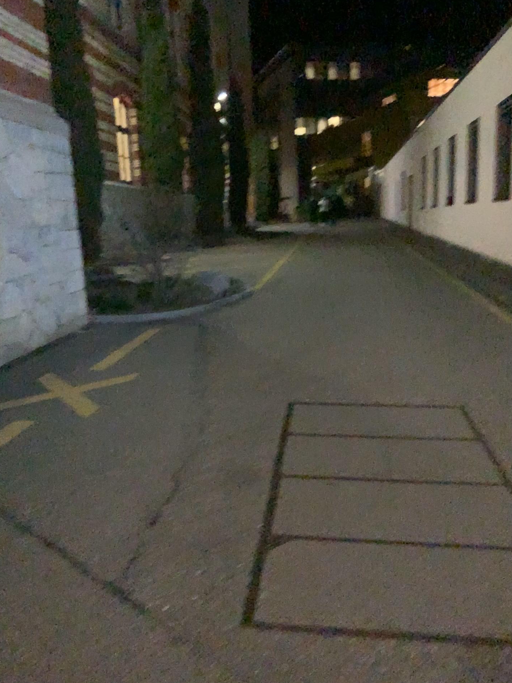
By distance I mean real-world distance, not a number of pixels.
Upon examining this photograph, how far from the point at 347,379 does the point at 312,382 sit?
274 millimetres

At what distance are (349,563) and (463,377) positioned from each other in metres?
2.50

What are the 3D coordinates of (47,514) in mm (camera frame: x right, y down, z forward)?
(-966, 803, 2675)

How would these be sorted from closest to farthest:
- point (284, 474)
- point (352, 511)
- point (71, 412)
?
point (352, 511) → point (284, 474) → point (71, 412)

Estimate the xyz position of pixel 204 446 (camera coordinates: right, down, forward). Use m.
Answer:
(-0.30, 0.62, 3.38)

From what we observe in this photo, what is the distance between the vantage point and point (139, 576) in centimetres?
222

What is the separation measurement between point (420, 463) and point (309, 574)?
1.10 metres

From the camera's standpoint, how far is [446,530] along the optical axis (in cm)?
248

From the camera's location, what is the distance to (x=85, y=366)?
498 centimetres

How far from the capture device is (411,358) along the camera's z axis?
15.9ft

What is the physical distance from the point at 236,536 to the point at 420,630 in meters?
0.85

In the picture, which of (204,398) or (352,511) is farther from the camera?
(204,398)

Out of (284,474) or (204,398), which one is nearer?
(284,474)

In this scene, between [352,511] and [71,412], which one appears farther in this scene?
[71,412]

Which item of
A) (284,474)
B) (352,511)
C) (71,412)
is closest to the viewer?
(352,511)

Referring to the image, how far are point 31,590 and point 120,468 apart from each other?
1.00m

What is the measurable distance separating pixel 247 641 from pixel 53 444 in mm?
2009

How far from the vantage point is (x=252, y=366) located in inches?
191

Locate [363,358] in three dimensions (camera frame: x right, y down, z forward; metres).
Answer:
(0.91, 0.14, 4.91)

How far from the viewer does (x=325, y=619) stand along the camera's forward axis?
1977 millimetres

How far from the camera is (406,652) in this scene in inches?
72.0

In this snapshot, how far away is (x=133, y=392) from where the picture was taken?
171 inches

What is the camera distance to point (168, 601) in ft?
6.85
